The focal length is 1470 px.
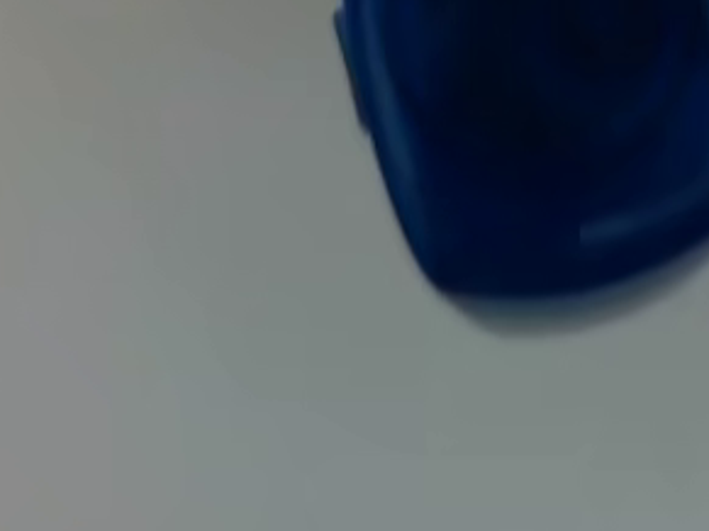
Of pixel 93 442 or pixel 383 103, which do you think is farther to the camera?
pixel 93 442

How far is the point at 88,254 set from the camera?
0.991ft

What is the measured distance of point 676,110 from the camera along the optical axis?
0.898 ft

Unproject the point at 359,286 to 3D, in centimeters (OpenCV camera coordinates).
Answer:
(0.1, 0.4, 30.0)

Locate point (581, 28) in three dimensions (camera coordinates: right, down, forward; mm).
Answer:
(41, -42, 267)

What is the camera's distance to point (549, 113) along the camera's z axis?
0.269 m

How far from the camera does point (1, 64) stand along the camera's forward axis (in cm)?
29.7

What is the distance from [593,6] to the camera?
10.50 inches

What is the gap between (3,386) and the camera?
0.308 meters

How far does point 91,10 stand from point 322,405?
90 millimetres

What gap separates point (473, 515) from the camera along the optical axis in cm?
30.6

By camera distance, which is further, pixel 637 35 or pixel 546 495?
pixel 546 495

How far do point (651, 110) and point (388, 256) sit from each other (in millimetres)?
61

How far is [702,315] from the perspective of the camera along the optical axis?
0.972ft

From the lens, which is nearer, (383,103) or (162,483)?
(383,103)

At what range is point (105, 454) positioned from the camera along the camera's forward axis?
309 mm

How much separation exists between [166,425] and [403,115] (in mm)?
84

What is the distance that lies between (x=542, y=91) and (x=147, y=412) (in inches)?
4.16

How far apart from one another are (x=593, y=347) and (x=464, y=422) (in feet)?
0.101

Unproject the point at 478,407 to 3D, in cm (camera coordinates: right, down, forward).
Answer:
(2.6, 2.9, 30.2)

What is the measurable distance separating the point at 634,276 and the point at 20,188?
0.123m
